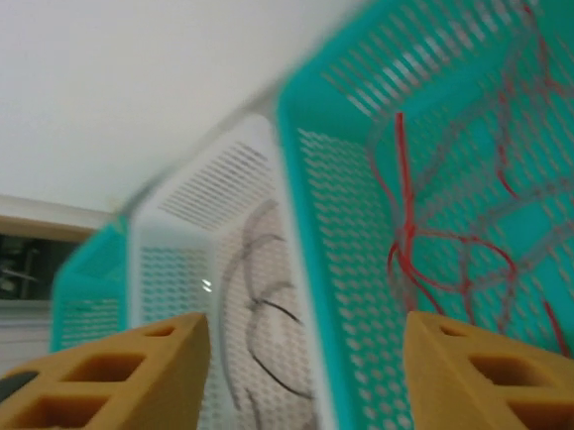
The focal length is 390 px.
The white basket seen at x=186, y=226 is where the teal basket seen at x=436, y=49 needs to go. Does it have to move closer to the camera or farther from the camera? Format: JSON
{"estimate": "farther"}
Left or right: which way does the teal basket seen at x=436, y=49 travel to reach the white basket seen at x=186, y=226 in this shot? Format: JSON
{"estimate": "left"}
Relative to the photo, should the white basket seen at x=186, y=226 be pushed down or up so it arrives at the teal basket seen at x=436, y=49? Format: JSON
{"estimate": "up"}
